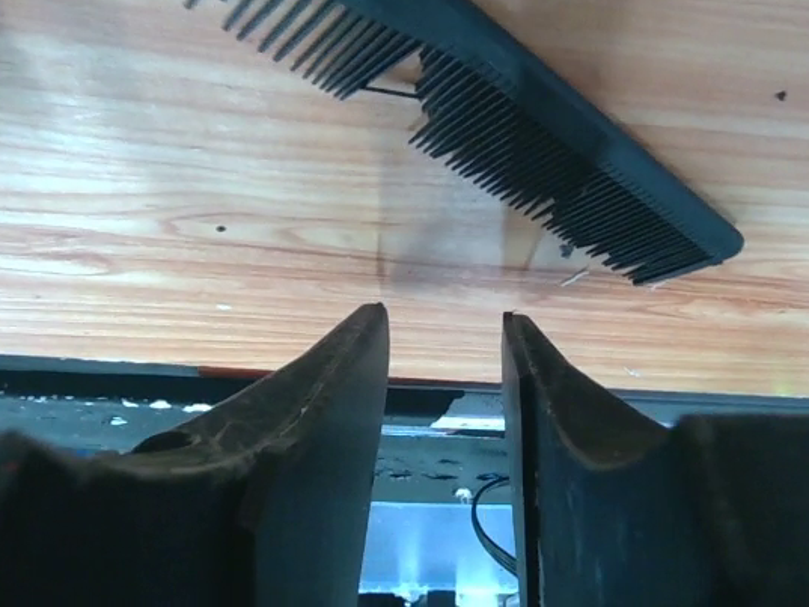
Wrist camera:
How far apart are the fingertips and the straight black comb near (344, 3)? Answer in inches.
3.1 inches
